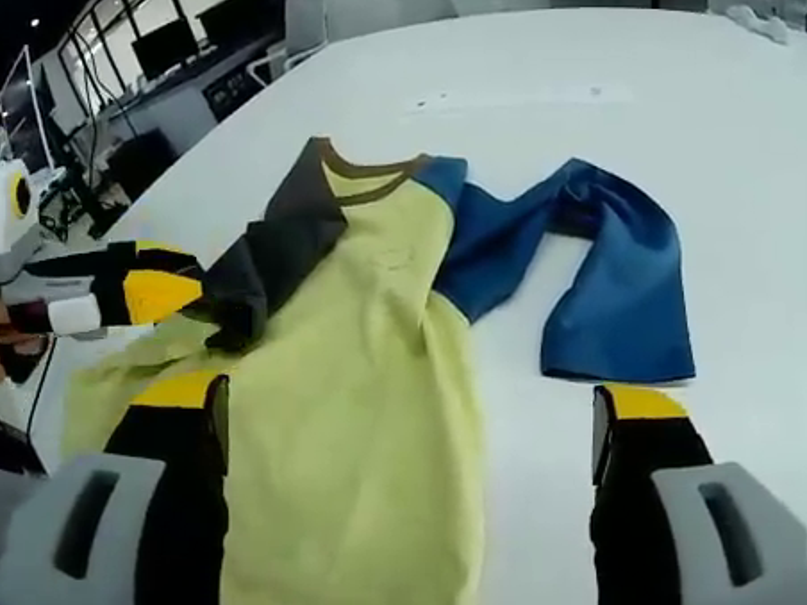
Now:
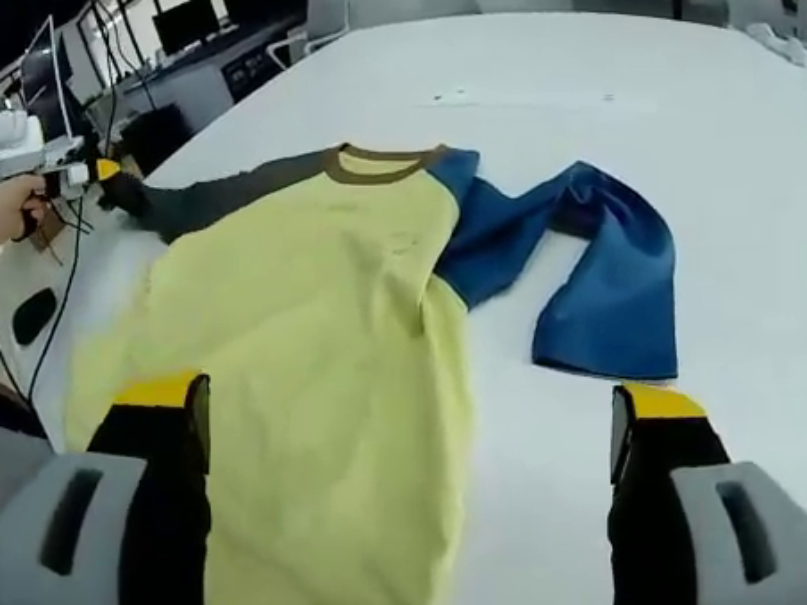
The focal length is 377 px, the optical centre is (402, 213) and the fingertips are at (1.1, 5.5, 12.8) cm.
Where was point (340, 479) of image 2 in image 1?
[350, 510]
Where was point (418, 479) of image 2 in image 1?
[431, 504]
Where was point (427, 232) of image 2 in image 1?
[423, 245]
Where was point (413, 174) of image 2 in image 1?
[400, 185]
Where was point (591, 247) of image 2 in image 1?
[594, 247]
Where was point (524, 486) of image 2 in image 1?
[543, 503]
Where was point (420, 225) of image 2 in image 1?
[415, 238]
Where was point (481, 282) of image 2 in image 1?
[481, 294]
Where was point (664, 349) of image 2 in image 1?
[679, 350]
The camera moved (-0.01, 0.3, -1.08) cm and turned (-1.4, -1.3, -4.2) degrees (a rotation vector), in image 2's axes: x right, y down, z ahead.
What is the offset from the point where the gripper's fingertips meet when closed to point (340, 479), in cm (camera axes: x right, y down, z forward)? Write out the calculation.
In image 1: (350, 510)
Lens distortion: too large to triangulate
Depth by eye ≈ 15.6 cm
Right of the camera ≈ -3.2 cm
Down from the camera ≈ 13.6 cm
From the fingertips = (right, down, depth) - fingertips = (-3.2, 13.6, 15.6) - (1.1, 5.5, 12.8) = (-4.3, 8.1, 2.8) cm
If I closed now, would that point be between the fingertips? no
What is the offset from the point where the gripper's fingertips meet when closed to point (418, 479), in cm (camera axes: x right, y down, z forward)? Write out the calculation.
In image 1: (431, 504)
Lens distortion: too large to triangulate
Depth by eye ≈ 14.9 cm
Right of the camera ≈ 0.8 cm
Down from the camera ≈ 12.8 cm
From the fingertips = (right, down, depth) - fingertips = (0.8, 12.8, 14.9) - (1.1, 5.5, 12.8) = (-0.3, 7.3, 2.1) cm
If I closed now, would that point be between the fingertips? no
